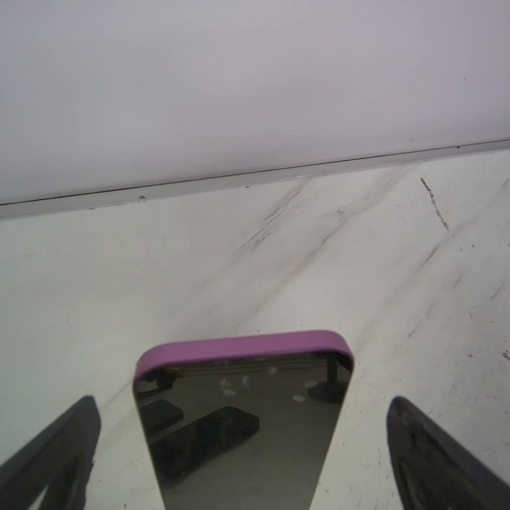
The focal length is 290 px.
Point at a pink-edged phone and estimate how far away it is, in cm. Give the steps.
Location: (240, 402)
Opposite edges: (145, 434), (337, 417)
Size in the image = √((337 − 145)² + (434 − 417)²) = 193 px
Actual size ≈ 6.7 cm
Distance from the camera = focal length × actual size ÷ size in the image = 290 × 6.7 ÷ 193 = 10.1 cm
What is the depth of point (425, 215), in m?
0.334
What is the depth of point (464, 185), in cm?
35.6
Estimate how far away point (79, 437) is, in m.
0.083
